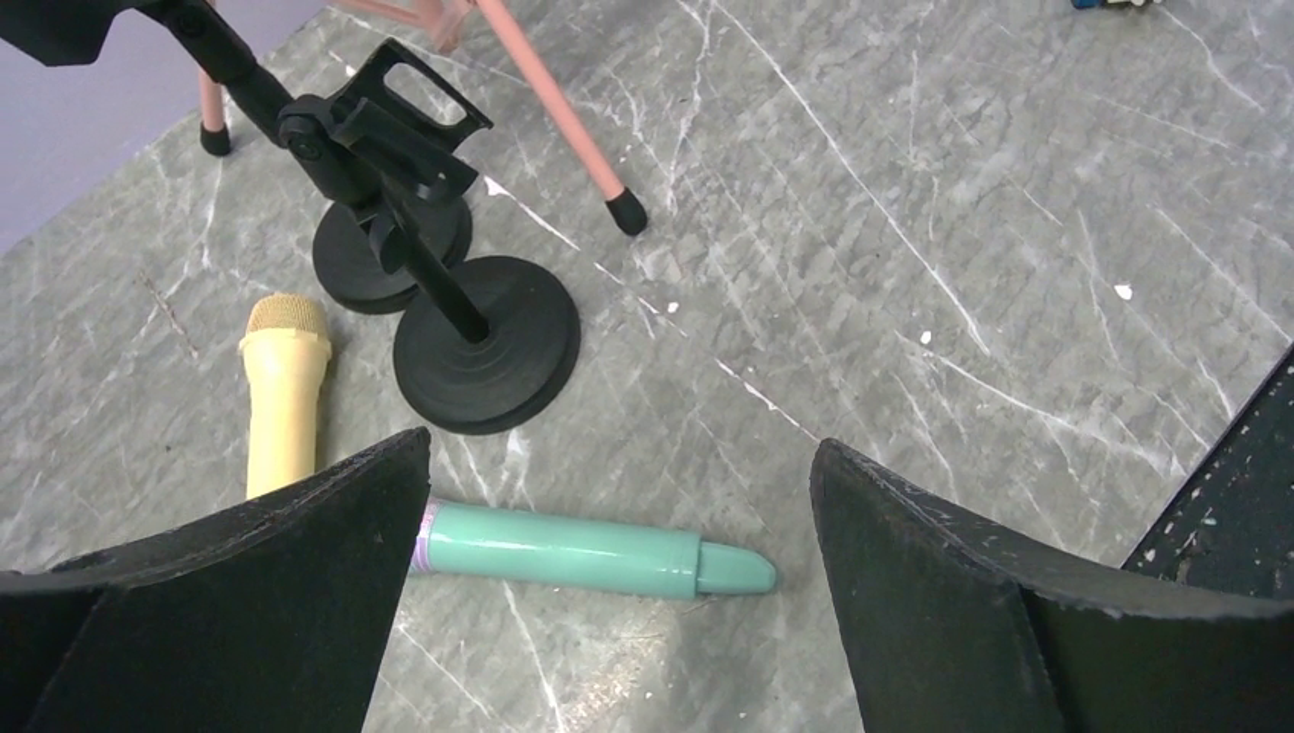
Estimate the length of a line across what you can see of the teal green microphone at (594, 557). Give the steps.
Real size ~ 3.2 cm
Edge pixels: (591, 589), (598, 521)
Apparent size = sqrt((598 - 591)**2 + (589 - 521)**2) = 68 px
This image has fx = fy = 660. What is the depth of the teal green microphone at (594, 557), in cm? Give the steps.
Depth = focal length * real size / apparent size = 660 * 3.2 / 68 = 31.1 cm
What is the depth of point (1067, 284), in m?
0.357
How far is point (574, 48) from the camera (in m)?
0.499
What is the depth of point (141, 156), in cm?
53.8
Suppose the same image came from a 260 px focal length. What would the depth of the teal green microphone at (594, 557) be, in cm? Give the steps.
Depth = focal length * real size / apparent size = 260 * 3.2 / 68 = 12.2 cm
